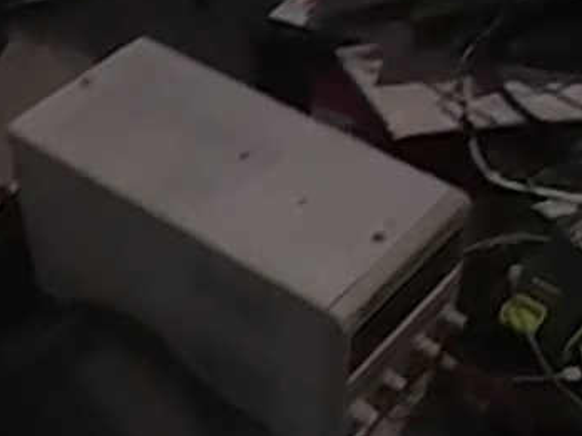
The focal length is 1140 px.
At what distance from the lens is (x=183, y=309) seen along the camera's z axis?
2.246 feet

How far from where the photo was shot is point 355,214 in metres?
0.639

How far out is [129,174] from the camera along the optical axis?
0.668 m

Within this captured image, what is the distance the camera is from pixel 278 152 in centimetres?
68.5

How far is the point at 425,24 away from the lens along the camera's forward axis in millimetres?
1121

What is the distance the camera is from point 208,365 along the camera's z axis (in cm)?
70.4

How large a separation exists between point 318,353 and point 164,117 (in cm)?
19.3

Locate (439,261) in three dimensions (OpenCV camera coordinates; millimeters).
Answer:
(88, 26, 673)

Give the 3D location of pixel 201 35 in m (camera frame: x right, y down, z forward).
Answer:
(-0.133, -0.269, 1.697)

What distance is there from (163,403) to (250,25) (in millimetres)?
698

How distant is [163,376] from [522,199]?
19.00 inches

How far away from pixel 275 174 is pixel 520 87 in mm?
468

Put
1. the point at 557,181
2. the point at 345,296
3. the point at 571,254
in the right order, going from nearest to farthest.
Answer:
the point at 345,296, the point at 571,254, the point at 557,181

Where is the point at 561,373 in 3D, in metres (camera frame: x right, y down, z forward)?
(0.218, 0.125, 0.915)

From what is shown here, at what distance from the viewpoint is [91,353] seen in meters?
0.716

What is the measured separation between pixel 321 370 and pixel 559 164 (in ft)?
1.707

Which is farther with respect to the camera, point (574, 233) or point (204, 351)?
point (574, 233)

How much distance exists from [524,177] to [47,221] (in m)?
0.514

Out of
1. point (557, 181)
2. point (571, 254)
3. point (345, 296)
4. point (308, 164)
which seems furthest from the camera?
point (557, 181)

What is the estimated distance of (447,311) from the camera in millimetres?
701

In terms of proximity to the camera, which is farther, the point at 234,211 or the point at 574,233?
the point at 574,233

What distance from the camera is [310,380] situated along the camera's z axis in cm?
63.9

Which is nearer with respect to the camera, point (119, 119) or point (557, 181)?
point (119, 119)
